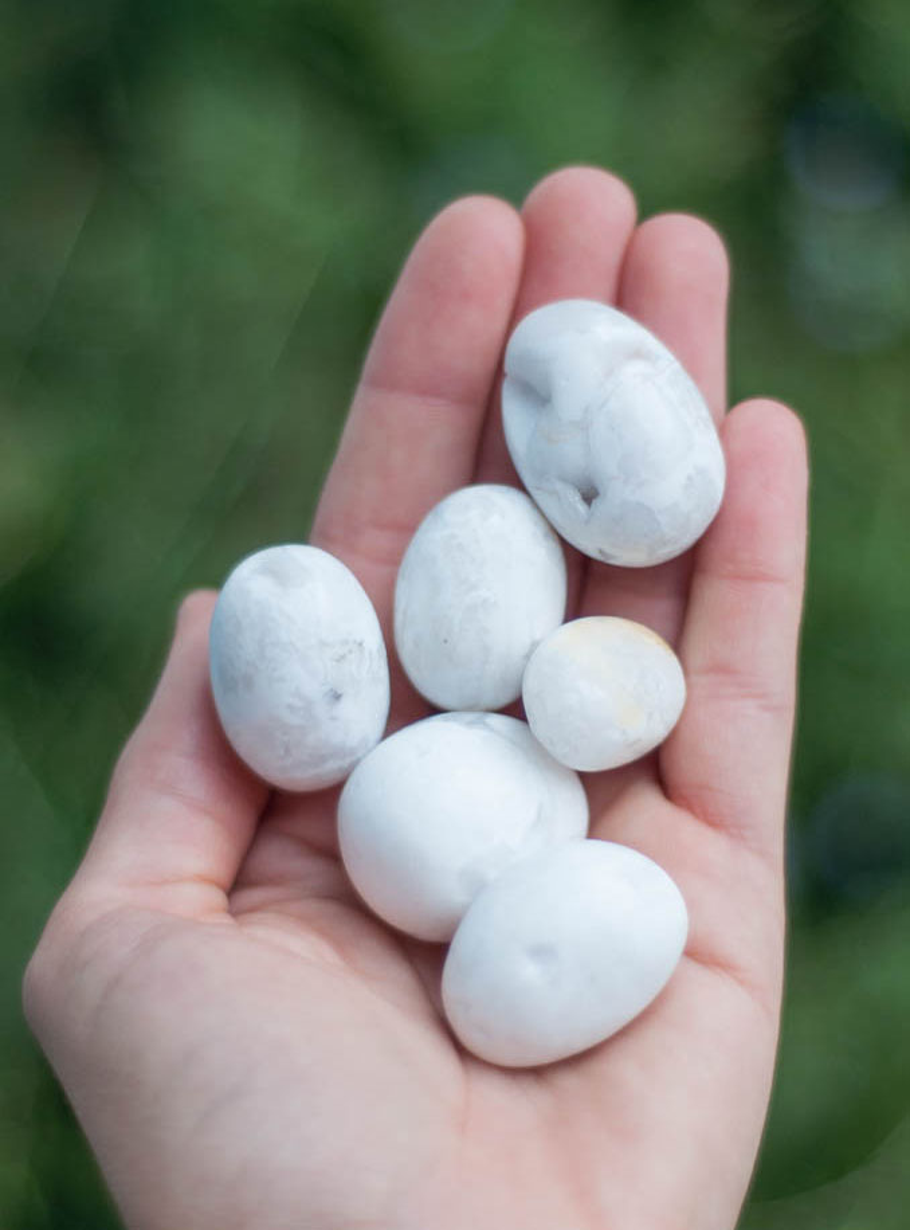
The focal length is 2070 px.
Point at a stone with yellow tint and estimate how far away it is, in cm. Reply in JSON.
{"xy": [603, 692], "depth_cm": 24.3}
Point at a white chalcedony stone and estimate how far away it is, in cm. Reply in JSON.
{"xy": [610, 434], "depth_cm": 25.2}
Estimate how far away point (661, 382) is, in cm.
25.4
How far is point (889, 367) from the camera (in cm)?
33.2
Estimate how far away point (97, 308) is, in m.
0.327
